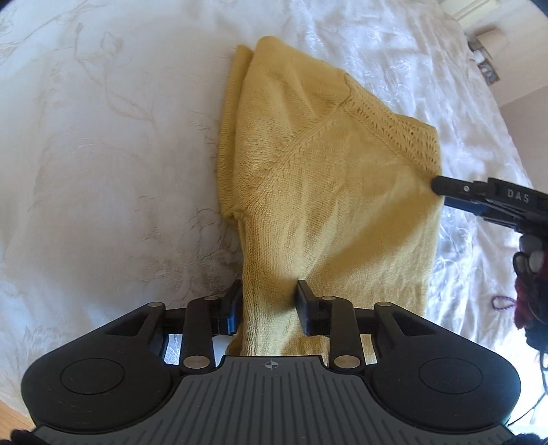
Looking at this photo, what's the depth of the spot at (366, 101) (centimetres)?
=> 17.1 cm
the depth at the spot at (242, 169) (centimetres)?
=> 12.3 cm
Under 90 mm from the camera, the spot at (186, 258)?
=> no
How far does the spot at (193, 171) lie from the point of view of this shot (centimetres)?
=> 13.7 cm
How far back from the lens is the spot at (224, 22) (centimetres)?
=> 16.8 cm
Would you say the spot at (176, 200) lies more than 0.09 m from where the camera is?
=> yes
